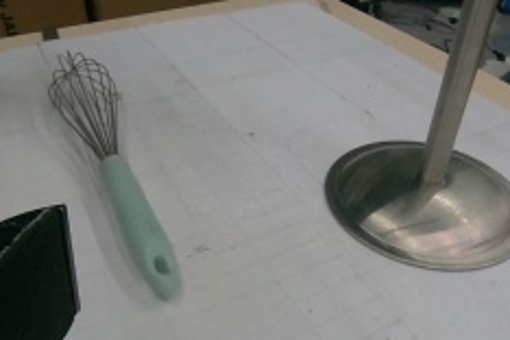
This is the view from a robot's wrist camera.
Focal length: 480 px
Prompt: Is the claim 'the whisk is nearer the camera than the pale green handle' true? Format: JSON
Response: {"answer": "no"}

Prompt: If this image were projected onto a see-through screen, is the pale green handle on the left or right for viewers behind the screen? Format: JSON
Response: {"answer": "right"}

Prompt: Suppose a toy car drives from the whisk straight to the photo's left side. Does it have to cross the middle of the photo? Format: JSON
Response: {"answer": "no"}

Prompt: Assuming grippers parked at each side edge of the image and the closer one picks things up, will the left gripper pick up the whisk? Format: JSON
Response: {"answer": "yes"}

